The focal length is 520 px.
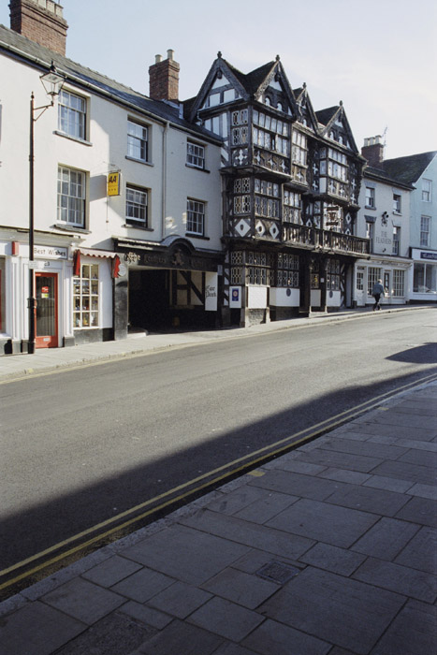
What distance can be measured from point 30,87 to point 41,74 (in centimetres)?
66

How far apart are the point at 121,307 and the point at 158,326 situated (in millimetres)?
6246

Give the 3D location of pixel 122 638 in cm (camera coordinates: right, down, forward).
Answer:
(-54, 173, 287)

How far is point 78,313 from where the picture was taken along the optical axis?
1811 cm

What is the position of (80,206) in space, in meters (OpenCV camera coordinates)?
(-4.83, -4.22, 17.98)

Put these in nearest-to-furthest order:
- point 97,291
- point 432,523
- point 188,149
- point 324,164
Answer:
point 432,523, point 97,291, point 188,149, point 324,164

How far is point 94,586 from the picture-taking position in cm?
336

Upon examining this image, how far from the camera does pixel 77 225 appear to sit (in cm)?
1783

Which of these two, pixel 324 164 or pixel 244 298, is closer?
pixel 244 298

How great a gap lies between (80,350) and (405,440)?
39.1ft

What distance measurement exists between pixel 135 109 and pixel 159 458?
16955mm

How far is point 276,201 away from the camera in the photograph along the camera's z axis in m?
25.8

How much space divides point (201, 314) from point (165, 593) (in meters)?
21.4

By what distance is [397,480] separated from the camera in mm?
5051

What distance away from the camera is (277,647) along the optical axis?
2.76 m

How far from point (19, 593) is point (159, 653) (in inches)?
44.9

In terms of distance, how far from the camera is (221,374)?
11484 millimetres

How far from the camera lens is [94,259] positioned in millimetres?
18500

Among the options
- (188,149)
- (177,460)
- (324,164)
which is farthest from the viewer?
(324,164)

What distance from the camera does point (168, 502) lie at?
4.91 m

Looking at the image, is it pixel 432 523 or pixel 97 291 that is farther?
pixel 97 291

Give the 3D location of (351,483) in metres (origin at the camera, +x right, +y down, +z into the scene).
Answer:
(1.29, 1.51, 5.02)

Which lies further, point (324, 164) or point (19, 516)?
point (324, 164)
